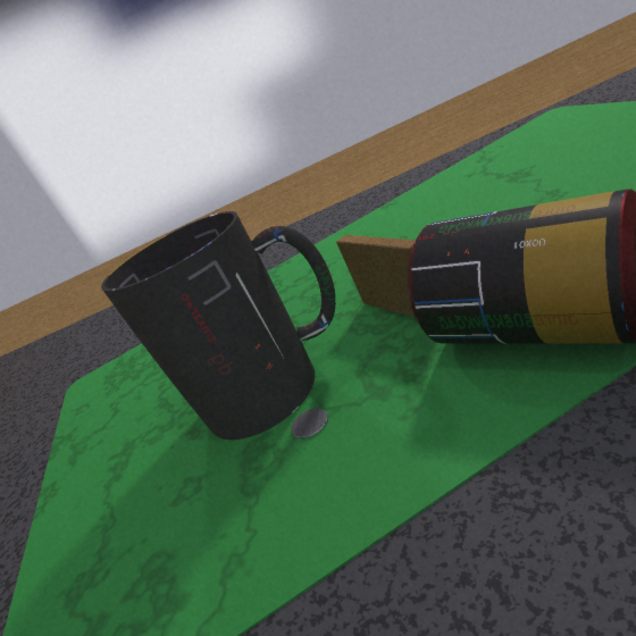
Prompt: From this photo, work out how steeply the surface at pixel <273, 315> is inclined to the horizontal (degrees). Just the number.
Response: 88

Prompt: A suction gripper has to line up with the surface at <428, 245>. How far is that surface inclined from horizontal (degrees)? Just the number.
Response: 23

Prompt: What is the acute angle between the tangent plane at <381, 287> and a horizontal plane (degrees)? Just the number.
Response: 90

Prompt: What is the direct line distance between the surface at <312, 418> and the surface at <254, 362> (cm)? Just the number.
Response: 5

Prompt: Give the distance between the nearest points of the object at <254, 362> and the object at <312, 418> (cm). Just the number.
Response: 1

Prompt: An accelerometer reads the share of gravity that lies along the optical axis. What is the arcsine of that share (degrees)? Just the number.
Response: 26

